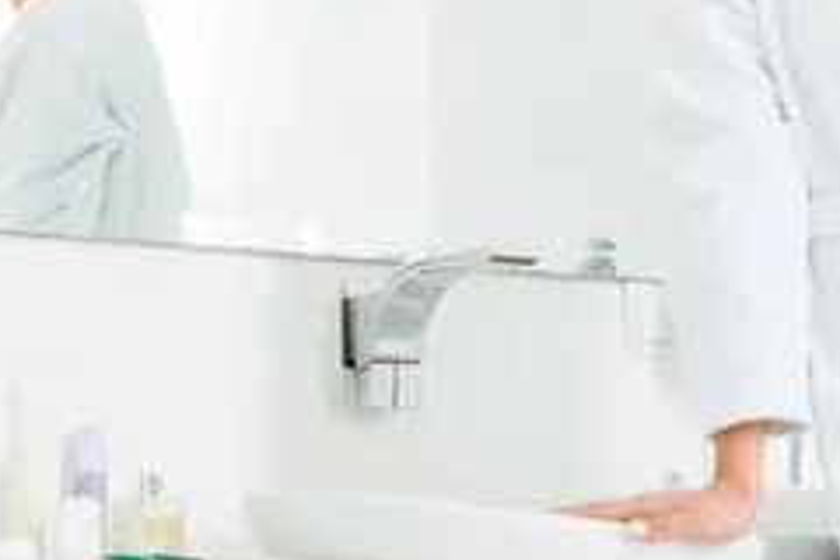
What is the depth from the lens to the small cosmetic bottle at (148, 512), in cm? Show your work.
Opposite edges: (148, 471), (148, 554)
Real span across the view ≈ 6.5 cm
Apparent span = 554 − 471 = 83 px
Focal length ≈ 2140 px
Depth = focal length × real span / apparent span = 2140 × 6.5 / 83 = 167.6 cm
